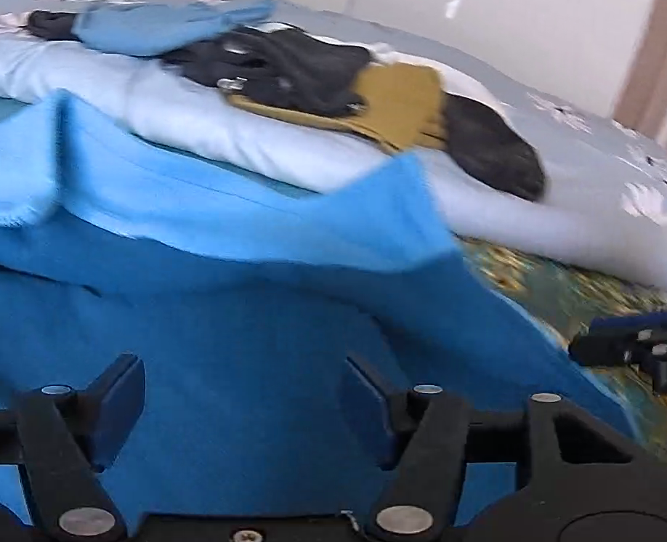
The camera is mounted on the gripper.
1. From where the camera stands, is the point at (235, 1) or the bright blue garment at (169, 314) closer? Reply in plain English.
That's the bright blue garment at (169, 314).
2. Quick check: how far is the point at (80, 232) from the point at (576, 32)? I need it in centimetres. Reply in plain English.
About 186.4 centimeters apart.
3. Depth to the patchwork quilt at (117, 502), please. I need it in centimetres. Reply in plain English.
I can't tell, because I don't see any patchwork quilt.
